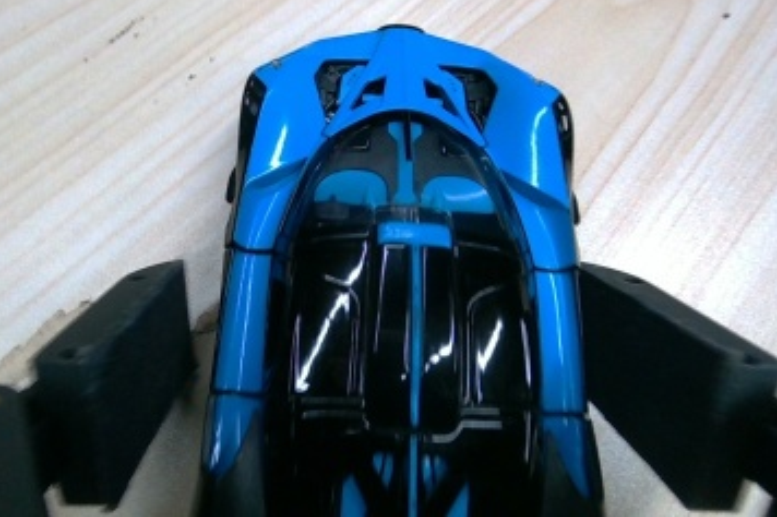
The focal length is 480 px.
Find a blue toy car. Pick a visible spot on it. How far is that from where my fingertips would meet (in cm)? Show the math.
Where the fingertips would meet: pixel (374, 286), depth ≈ 11.4 cm
Blue toy car: pixel (400, 402), depth ≈ 6.5 cm
Forward = object depth - fingertip depth = 6.5 - 11.4 = -4.9 cm
Right of the fingertips ≈ 0.0 cm
Down from the fingertips ≈ 1.3 cm
Distance = √(forward² + right² + down²) = √((-4.9)² + 0.0² + 1.3²) = 5.1 cm
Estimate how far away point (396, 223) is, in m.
0.074
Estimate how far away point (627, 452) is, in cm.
9.2
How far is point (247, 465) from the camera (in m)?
0.066
